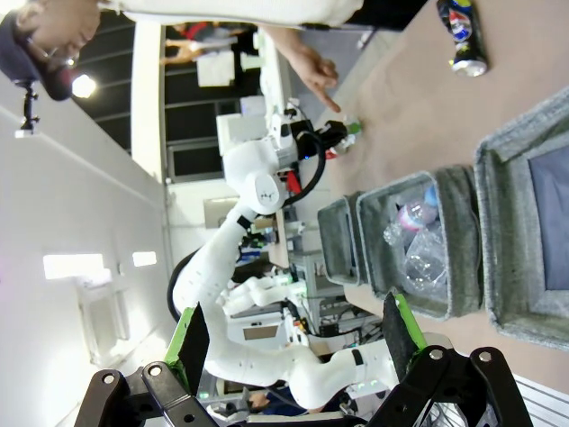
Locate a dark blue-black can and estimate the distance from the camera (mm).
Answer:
(461, 34), 344 mm

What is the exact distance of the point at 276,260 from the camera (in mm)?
2797

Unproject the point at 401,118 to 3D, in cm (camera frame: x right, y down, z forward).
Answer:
(23.4, -19.0, 61.5)

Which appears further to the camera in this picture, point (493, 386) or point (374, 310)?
point (374, 310)

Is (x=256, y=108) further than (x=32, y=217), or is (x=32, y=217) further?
(x=256, y=108)

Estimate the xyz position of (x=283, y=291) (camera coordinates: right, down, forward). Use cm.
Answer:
(-1.1, 61.1, 255.2)

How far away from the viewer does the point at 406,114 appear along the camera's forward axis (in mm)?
596

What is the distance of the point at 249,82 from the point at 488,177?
611.5cm

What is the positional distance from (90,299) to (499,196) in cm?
311.4

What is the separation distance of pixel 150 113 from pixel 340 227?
5.313 m

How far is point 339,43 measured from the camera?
2915 millimetres

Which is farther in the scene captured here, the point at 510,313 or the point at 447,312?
the point at 447,312

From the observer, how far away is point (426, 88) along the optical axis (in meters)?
0.514

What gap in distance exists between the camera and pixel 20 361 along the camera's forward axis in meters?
1.395

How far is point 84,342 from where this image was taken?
7.499ft

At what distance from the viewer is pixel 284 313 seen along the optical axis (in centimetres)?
285.9

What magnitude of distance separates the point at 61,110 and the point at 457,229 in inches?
120.38

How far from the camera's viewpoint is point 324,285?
7.681 feet
